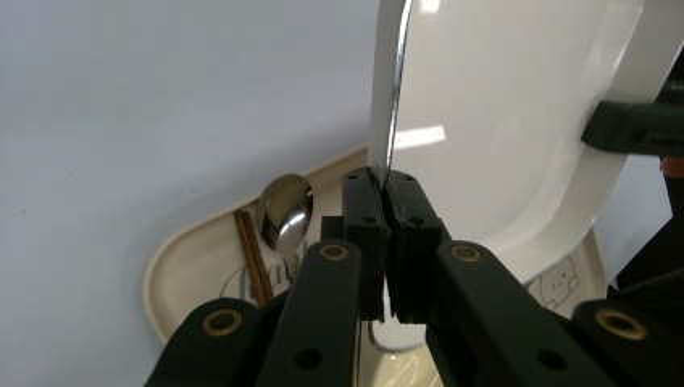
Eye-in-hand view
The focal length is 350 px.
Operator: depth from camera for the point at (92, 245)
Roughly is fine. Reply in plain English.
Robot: The z-distance from the camera to the point at (92, 245) is 0.17 meters.
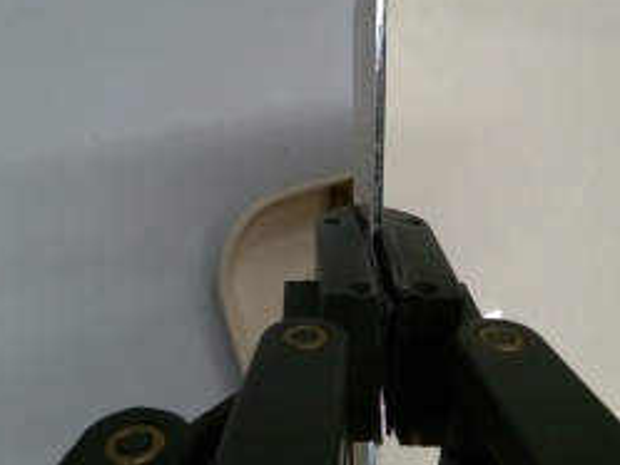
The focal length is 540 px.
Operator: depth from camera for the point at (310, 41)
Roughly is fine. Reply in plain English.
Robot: The z-distance from the camera to the point at (310, 41) is 0.23 meters.
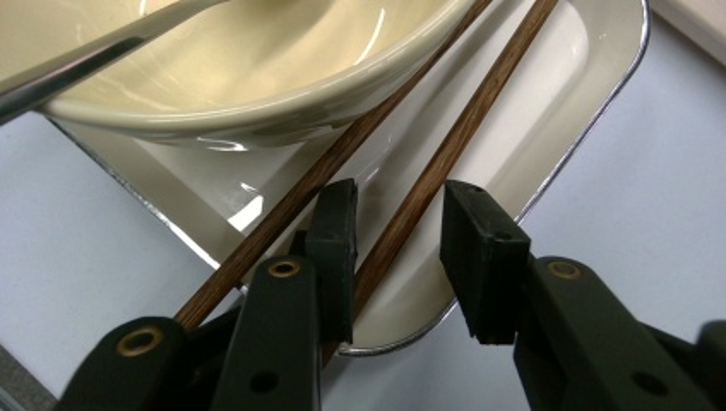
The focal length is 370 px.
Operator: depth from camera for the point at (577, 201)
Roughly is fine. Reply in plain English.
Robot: The z-distance from the camera to the point at (577, 201) is 0.12 meters.
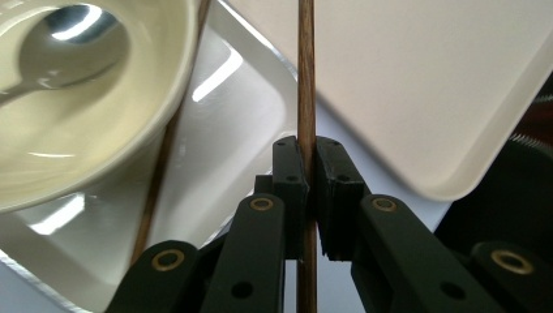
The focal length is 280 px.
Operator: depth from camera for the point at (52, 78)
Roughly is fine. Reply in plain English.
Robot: The z-distance from the camera to the point at (52, 78) is 0.13 meters.
